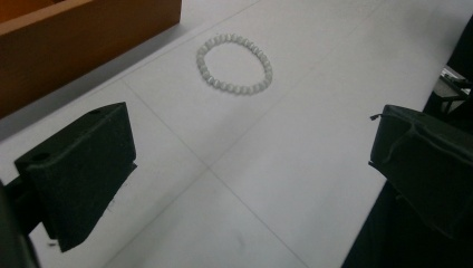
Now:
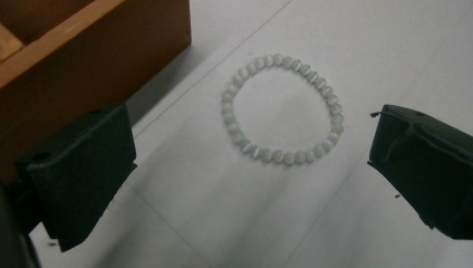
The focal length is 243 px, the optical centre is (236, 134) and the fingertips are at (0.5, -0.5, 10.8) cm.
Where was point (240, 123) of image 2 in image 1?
[207, 66]
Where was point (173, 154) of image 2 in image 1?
[162, 79]
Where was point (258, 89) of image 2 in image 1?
[220, 52]
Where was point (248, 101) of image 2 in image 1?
[213, 57]
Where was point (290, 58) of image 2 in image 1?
[242, 37]
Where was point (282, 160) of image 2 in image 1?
[232, 89]
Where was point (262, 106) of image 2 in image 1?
[222, 61]
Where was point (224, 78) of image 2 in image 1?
[199, 43]
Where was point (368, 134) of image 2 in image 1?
[287, 85]
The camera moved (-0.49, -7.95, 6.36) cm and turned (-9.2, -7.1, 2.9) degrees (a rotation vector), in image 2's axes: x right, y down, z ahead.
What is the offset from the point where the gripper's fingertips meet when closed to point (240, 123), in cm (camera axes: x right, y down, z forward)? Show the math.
In image 1: (207, 66)
Lens distortion: small
With the camera's turn undone = (207, 66) rotated by (9.2, 7.1, -2.9) degrees = (232, 23)
Disparity in y = 23 - 123 = -100 px
Pixels from centre = 23 - 134 = -111 px
Depth = (focal length × move down - pixels from centre × move ahead) / disparity = (243 × (-7.95) - (-111) × 6.36) / (-100) = (-1931.85 - (-705.96)) / (-100) = -1225.89 / (-100) = 12.3 cm
Right of the camera = (x - centre x) × depth / focal length = (240 - 236) × 12.3 / 243 = 0.2 cm
Down from the camera = (y - centre y) × depth / focal length = (123 - 134) × 12.3 / 243 = -0.6 cm
Offset = (right, down, depth) - fingertips = (0.2, -0.6, 12.3) - (0.5, -0.5, 10.8) = (-0.3, -0.1, 1.5) cm
Between the fingers? maybe
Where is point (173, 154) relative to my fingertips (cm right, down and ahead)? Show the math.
In image 1: (162, 79)
Lens distortion: small
With the camera's turn undone = (162, 79) rotated by (9.2, 7.1, -2.9) degrees = (187, 42)
Disparity in y = 42 - 154 = -112 px
Pixels from centre = 42 - 134 = -92 px
Depth = (focal length × move down - pixels from centre × move ahead) / disparity = (243 × (-7.95) - (-92) × 6.36) / (-112) = (-1931.85 - (-585.12)) / (-112) = -1346.73 / (-112) = 12.0 cm
Right of the camera = (x - centre x) × depth / focal length = (173 - 236) × 12.0 / 243 = -3.1 cm
Down from the camera = (y - centre y) × depth / focal length = (154 - 134) × 12.0 / 243 = 1.0 cm
Offset = (right, down, depth) - fingertips = (-3.1, 1.0, 12.0) - (0.5, -0.5, 10.8) = (-3.6, 1.5, 1.2) cm
Between the fingers? maybe
